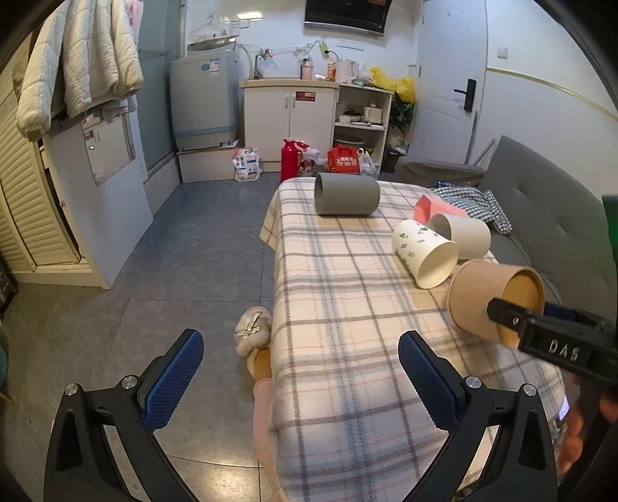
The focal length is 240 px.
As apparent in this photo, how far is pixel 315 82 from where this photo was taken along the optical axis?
1.407 meters

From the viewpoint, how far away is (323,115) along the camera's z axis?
1.593 metres

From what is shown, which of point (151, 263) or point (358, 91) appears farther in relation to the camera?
point (358, 91)

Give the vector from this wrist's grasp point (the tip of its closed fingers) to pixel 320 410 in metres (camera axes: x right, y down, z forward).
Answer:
(0.017, 0.088, 0.042)

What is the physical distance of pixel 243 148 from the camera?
1.680m

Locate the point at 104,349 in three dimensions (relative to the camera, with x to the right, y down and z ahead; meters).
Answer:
(-0.768, 0.335, 0.649)

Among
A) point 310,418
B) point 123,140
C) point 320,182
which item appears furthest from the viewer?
point 123,140

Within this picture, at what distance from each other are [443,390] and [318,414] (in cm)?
13.9

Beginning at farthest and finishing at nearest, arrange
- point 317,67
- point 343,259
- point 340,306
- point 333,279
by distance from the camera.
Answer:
point 317,67
point 343,259
point 333,279
point 340,306

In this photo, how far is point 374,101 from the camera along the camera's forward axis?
5.569 feet

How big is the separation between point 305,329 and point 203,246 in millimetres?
1039

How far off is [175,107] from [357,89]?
1513 mm

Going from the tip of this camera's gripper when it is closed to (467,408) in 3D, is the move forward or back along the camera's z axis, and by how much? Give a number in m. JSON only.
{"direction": "back", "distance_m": 0.081}

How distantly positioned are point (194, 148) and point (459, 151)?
1985mm

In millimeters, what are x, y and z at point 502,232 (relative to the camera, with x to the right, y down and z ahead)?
(926, -144, 790)

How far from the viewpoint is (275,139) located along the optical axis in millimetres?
1707

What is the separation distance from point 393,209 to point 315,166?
63.45 inches

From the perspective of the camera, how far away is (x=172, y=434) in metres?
0.486

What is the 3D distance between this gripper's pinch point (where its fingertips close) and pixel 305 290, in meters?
0.141

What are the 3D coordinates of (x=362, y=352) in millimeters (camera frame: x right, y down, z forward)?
(60, 86, 216)

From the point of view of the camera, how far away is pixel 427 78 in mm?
1355

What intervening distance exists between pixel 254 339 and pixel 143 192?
1.182 metres

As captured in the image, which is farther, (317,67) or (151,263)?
(317,67)

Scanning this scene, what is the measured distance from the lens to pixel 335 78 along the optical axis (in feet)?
5.009

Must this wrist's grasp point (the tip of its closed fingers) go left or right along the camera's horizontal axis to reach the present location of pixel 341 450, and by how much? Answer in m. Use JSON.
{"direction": "right", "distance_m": 0.033}

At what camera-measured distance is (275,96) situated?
1.464 metres

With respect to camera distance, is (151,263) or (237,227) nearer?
(151,263)
